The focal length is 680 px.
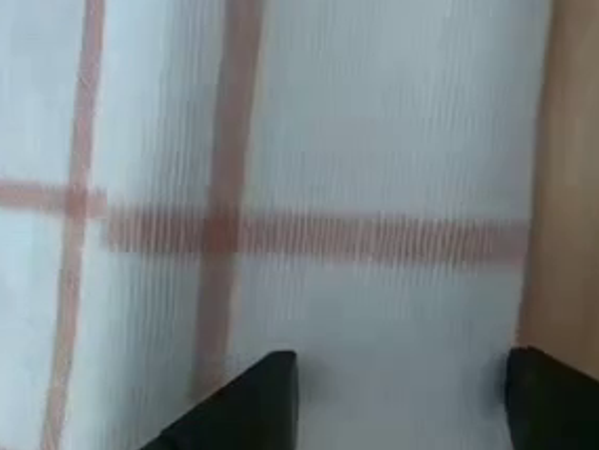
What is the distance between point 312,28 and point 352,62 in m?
0.010

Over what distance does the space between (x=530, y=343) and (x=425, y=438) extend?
26mm

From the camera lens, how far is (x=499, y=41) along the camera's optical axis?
0.122 metres

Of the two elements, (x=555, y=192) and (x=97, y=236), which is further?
(x=97, y=236)

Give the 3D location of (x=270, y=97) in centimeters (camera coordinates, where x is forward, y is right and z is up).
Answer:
(13.6, -0.5, 2.5)

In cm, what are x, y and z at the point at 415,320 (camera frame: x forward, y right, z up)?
(12.5, 2.2, -1.8)

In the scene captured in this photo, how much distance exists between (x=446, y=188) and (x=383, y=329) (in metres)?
0.029

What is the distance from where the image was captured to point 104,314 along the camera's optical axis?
0.146 meters

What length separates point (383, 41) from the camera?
5.09 inches

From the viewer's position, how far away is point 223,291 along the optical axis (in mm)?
138

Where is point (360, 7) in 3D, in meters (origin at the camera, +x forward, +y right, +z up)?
(0.131, 0.012, 0.041)

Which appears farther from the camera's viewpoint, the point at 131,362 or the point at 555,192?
the point at 131,362

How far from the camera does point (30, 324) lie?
158mm

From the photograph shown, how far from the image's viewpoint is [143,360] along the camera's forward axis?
5.61 inches

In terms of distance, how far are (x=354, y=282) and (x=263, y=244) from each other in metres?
0.020

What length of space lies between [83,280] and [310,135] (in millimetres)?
59

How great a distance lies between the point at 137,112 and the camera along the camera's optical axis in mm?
142

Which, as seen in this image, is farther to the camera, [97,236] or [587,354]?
[97,236]

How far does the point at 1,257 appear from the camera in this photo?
163mm

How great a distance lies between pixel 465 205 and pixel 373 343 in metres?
0.031

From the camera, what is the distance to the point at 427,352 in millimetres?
124
